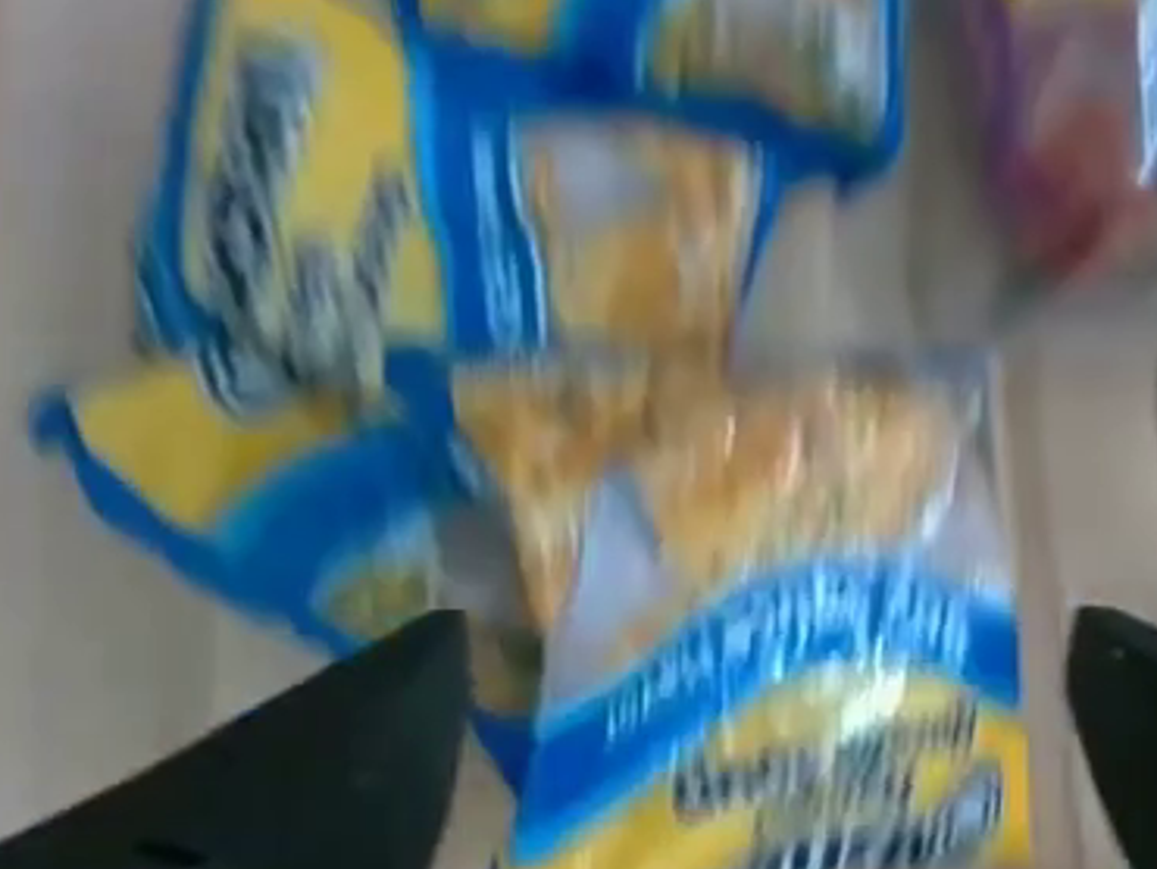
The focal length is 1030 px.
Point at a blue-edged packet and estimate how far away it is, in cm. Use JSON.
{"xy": [727, 29], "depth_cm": 21.5}
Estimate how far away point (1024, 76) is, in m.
0.238
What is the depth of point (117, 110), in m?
0.208
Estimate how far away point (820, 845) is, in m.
0.163
